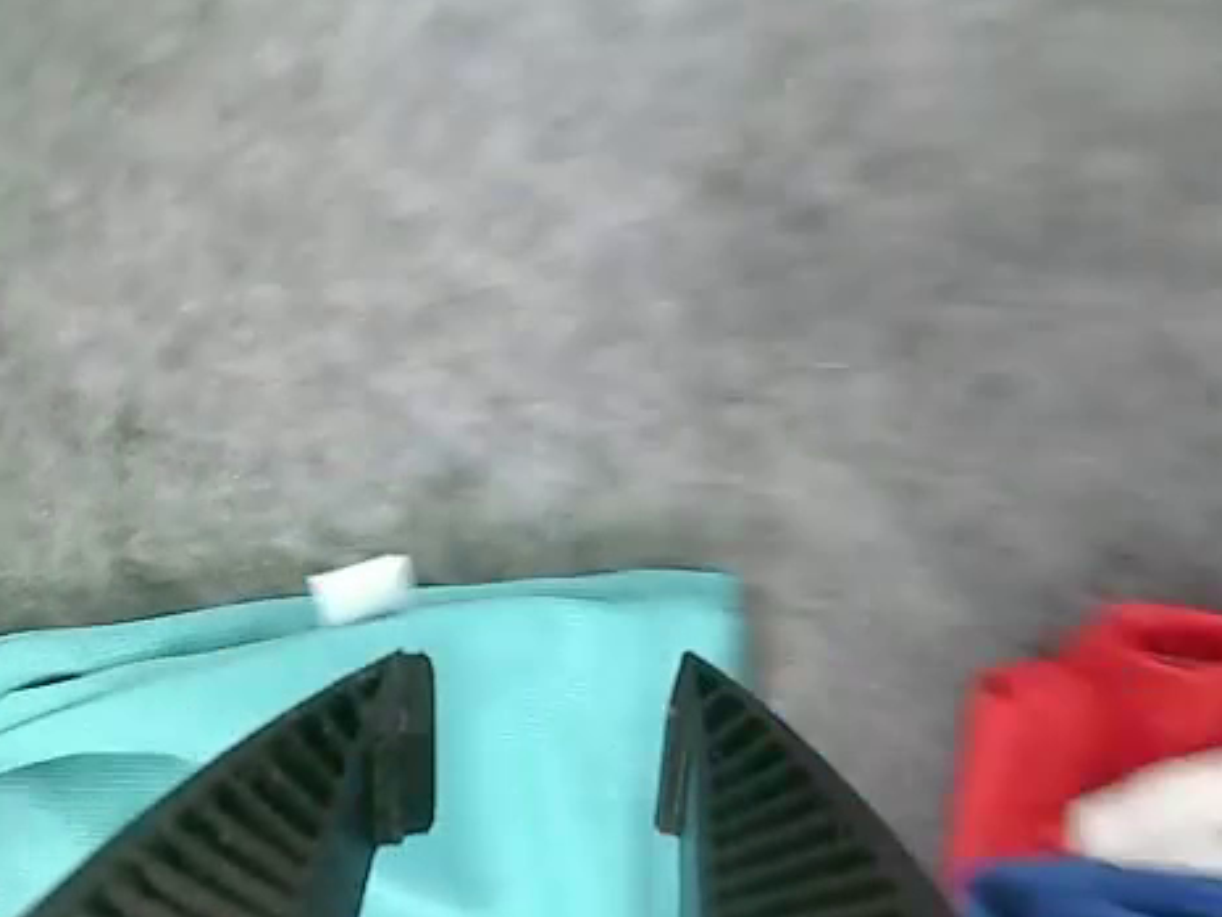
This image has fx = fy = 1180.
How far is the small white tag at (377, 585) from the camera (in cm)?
21.2
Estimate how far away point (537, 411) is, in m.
0.20
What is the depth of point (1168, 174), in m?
0.20
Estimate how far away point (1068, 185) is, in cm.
19.6
